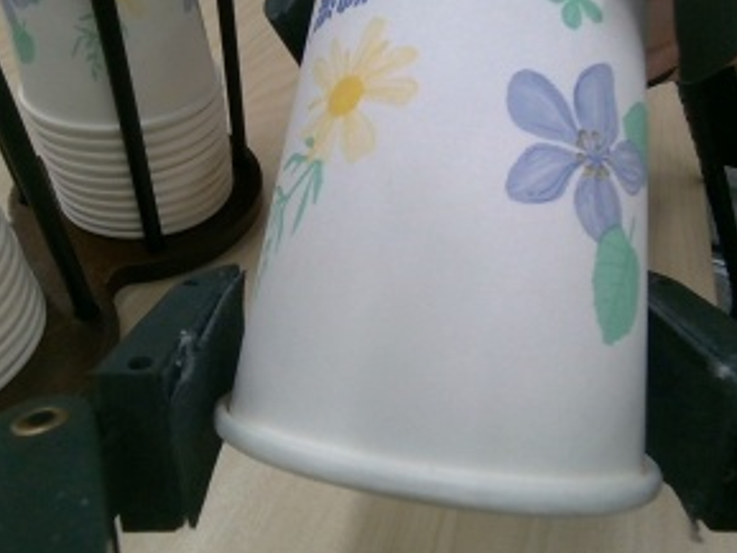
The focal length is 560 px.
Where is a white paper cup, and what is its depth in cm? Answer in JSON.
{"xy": [442, 373], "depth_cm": 5.3}
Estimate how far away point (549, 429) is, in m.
0.052
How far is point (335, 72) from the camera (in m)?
0.067
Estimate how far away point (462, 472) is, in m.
0.050
